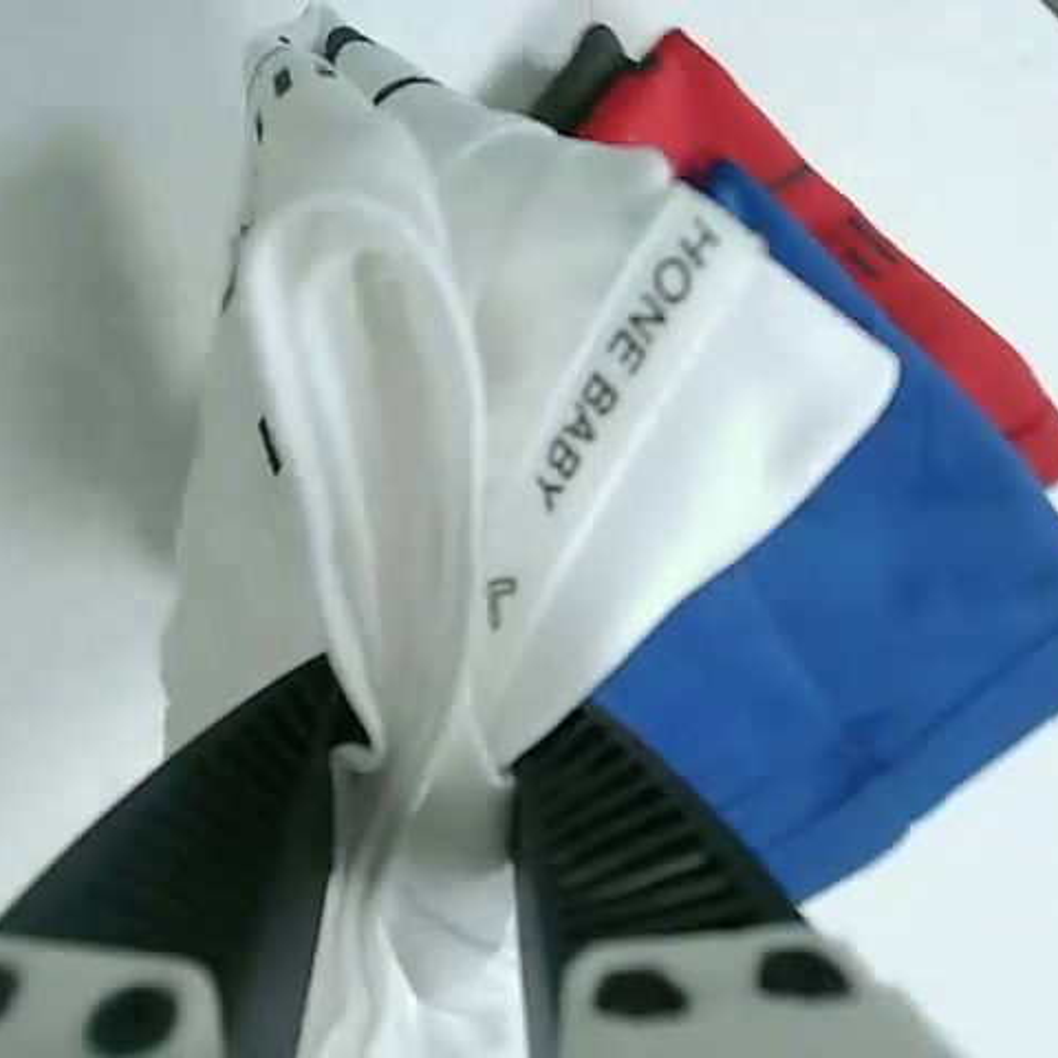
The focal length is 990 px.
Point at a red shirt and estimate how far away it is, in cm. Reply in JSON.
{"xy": [812, 217], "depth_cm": 27.1}
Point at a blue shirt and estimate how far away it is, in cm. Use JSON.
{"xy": [871, 642], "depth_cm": 28.1}
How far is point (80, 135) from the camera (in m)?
0.251
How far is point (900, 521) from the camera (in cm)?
27.5
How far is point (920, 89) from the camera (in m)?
0.320
